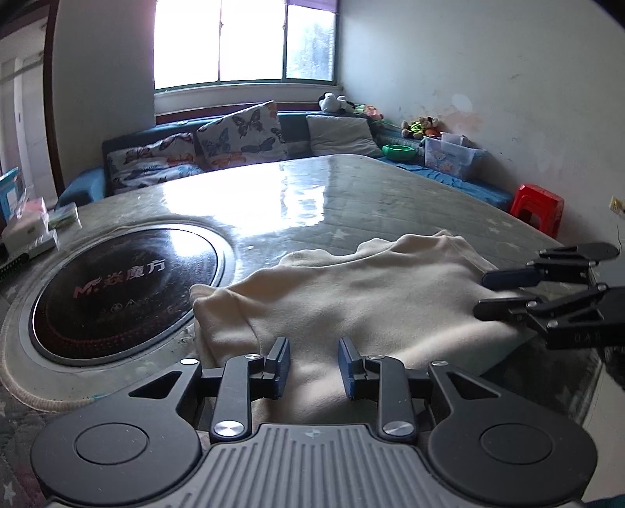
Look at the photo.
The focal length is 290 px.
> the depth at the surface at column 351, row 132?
219.7 centimeters
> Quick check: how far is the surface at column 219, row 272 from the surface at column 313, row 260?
9.5 centimeters
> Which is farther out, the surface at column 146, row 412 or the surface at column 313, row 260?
the surface at column 313, row 260
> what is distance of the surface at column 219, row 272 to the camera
26.3 centimeters
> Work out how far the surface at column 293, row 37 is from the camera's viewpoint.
233.2 centimeters
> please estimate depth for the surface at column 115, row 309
21.7 centimeters
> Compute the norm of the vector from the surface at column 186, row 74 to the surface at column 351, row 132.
169.8 centimeters
